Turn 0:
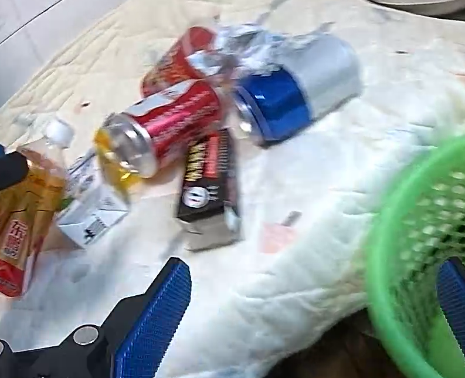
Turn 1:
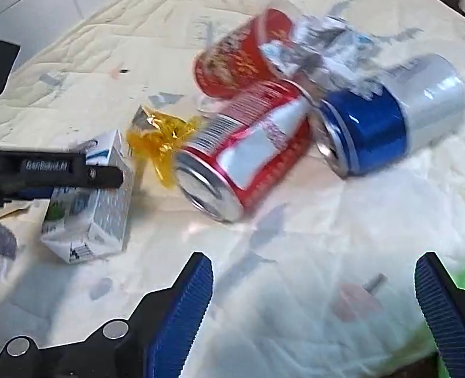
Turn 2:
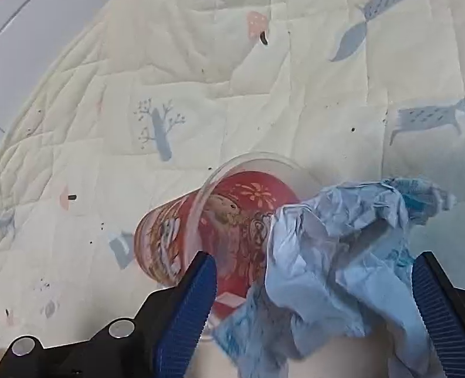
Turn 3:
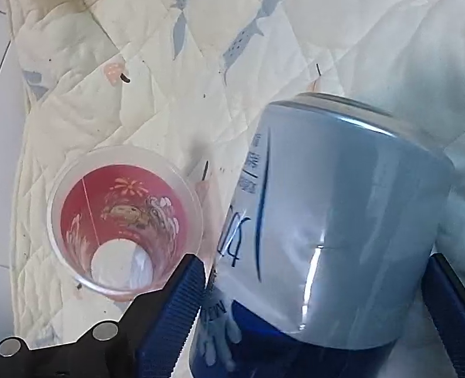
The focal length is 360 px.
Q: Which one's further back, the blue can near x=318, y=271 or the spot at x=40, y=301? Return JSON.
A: {"answer": "spot at x=40, y=301"}
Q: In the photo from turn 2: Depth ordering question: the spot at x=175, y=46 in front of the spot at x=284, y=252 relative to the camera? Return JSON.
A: {"answer": false}
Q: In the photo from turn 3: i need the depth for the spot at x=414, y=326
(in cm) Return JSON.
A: {"answer_cm": 11}
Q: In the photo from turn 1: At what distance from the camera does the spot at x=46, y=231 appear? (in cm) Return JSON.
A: {"answer_cm": 26}
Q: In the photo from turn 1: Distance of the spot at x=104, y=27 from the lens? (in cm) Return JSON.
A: {"answer_cm": 49}
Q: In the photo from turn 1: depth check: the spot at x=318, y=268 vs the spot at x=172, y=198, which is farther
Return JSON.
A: {"answer": "spot at x=172, y=198"}
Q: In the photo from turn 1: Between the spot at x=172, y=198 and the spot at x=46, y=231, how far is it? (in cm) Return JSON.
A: {"answer_cm": 11}
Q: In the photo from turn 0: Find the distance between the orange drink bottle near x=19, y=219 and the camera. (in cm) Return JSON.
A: {"answer_cm": 29}
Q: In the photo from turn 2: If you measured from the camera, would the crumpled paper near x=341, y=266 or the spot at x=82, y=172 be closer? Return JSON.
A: {"answer": "crumpled paper near x=341, y=266"}
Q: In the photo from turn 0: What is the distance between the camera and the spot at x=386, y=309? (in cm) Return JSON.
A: {"answer_cm": 21}
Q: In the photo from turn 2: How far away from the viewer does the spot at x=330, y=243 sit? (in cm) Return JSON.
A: {"answer_cm": 14}
